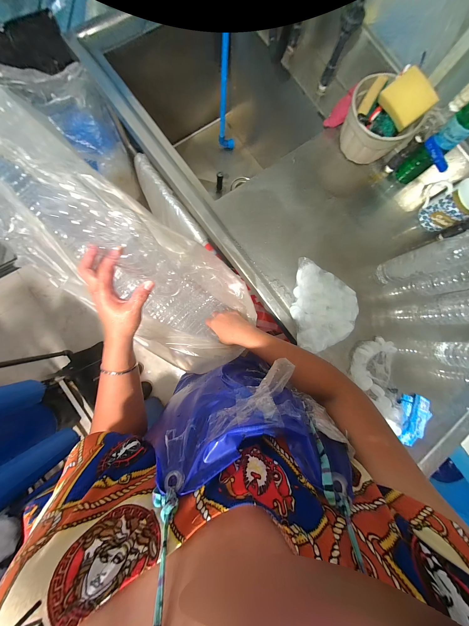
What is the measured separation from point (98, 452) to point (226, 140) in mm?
1191

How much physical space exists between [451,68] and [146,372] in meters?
1.705

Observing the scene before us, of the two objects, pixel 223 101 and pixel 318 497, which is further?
pixel 223 101

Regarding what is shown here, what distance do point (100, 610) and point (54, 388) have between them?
4.769 ft

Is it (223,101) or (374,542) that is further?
(223,101)

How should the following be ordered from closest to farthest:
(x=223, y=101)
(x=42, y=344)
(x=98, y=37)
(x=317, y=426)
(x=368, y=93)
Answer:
(x=317, y=426)
(x=368, y=93)
(x=98, y=37)
(x=223, y=101)
(x=42, y=344)

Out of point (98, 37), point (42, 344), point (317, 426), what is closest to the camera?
point (317, 426)

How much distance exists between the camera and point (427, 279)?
51.6 cm

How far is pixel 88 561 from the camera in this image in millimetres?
139

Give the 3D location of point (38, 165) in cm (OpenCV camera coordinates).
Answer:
(-33.1, -24.8, 33.6)

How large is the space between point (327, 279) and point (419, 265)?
0.185 meters

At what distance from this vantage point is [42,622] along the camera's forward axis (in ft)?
0.384

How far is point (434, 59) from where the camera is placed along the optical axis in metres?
0.522

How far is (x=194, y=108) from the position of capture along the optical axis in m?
0.833

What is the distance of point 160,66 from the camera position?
0.685m

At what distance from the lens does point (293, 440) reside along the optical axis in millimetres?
217

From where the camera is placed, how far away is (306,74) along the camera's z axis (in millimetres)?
677

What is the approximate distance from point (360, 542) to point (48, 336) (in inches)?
68.81

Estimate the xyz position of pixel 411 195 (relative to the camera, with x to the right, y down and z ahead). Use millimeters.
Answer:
(549, -365, 616)

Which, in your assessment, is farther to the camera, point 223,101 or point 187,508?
point 223,101

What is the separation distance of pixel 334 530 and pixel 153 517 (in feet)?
0.488

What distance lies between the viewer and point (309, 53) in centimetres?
65.4

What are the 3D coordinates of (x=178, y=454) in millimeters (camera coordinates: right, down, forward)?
(-56, 143, 202)
